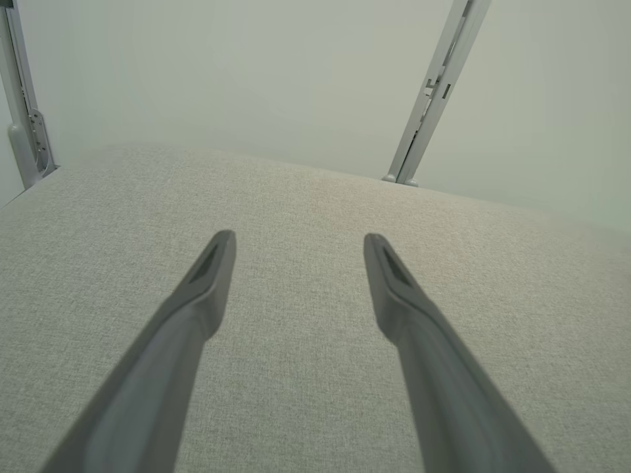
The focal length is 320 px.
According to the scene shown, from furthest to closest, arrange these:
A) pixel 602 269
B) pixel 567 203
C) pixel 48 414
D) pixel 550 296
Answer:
pixel 567 203 → pixel 602 269 → pixel 550 296 → pixel 48 414

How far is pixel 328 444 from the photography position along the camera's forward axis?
0.700ft

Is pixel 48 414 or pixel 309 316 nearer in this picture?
pixel 48 414

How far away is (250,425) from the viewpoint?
8.21 inches

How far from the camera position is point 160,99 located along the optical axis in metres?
0.769

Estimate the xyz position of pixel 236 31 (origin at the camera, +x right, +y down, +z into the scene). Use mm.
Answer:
(-177, -464, 686)

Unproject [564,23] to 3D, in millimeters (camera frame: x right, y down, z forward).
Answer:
(555, -474, 702)

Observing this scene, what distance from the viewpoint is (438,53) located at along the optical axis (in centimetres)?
73.4

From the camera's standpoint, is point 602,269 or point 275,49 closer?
point 602,269

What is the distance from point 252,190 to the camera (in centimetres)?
41.3

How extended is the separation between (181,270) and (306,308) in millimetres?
118

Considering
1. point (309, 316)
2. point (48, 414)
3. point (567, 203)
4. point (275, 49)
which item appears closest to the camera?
point (48, 414)

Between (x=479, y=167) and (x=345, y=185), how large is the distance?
59.4cm

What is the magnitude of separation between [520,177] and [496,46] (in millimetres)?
369

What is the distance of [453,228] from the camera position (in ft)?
1.467

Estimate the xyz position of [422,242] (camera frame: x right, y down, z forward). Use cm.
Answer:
(13.2, 0.6, 40.3)

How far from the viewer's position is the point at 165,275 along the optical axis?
27.4 centimetres

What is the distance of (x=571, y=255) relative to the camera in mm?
470

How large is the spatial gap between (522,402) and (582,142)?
89.5 cm

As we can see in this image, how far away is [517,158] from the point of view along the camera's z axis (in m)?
0.893

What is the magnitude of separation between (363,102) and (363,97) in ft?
0.041

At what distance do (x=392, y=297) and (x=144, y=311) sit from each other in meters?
0.229

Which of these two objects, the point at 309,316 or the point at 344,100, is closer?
the point at 309,316
